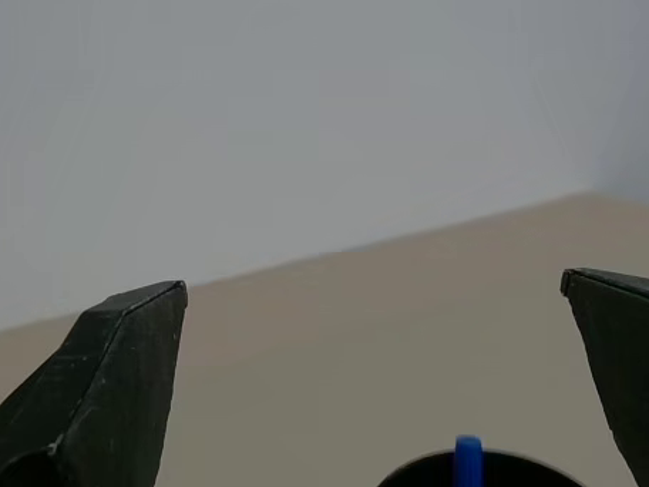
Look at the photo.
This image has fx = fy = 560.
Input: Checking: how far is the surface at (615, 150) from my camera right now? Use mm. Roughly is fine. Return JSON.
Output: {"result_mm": 831}
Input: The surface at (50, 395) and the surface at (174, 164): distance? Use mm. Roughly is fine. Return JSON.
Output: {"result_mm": 566}
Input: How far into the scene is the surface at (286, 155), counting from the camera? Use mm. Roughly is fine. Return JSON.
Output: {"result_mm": 648}
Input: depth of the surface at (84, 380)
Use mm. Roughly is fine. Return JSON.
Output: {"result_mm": 66}
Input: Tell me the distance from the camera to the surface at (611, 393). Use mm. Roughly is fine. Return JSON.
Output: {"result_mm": 91}
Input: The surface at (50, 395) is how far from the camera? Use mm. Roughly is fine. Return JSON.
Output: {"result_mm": 64}
